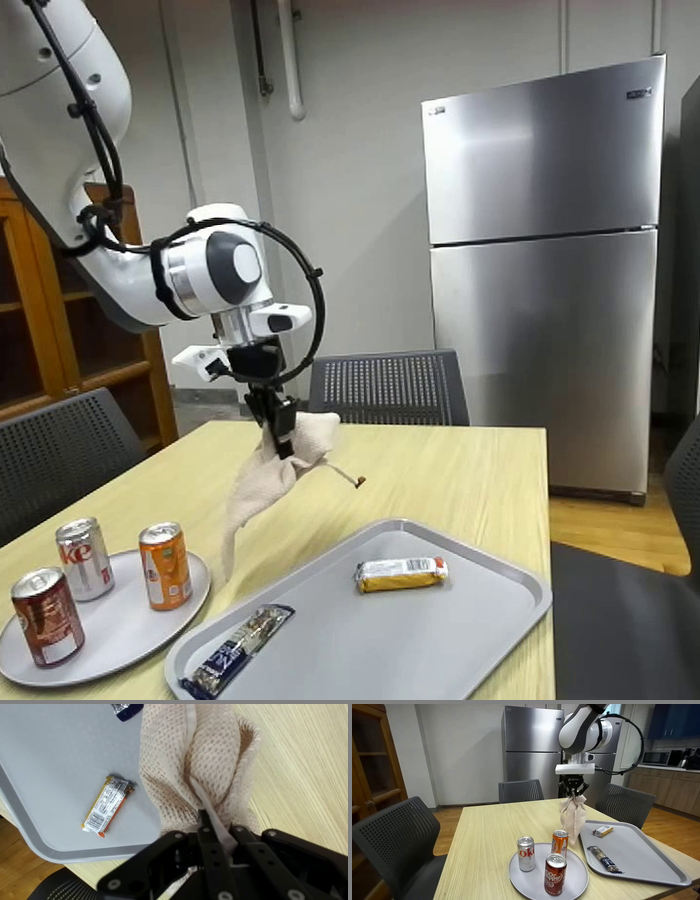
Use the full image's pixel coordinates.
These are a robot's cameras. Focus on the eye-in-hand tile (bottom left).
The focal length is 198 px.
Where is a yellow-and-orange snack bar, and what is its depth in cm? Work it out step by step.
Location: (106, 806)
Edges: (95, 800), (117, 812)
Size in the image = sqrt((117 - 95)^2 + (812 - 800)^2) = 25 px
Physical size ≈ 4.1 cm
Distance = focal length * physical size / size in the image = 198 * 4.1 / 25 = 32.5 cm
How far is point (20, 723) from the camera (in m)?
0.31
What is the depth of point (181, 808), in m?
0.16
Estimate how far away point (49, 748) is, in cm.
32.0
